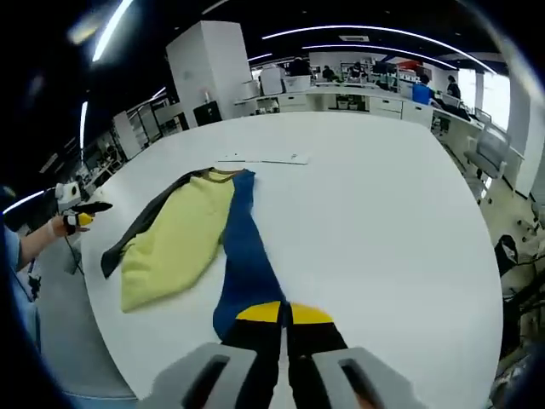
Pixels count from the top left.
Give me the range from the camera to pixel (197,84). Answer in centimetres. 205.5 cm from the camera.
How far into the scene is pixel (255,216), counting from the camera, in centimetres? It's 30.9 cm away.
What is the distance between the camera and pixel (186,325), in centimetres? 18.2 cm.
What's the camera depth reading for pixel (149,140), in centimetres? Close to 451.9 cm.
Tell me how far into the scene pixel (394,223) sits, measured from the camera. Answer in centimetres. About 24.5 cm from the camera.
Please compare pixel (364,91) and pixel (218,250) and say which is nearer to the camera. That would be pixel (218,250).
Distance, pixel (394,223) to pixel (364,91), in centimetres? ~245.8 cm
